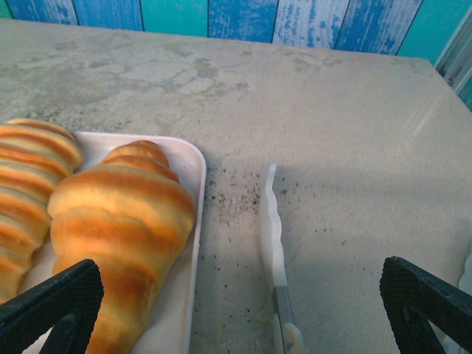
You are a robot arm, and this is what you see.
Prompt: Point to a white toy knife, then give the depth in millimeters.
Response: (273, 236), 161 millimeters

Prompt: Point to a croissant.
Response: (118, 221)

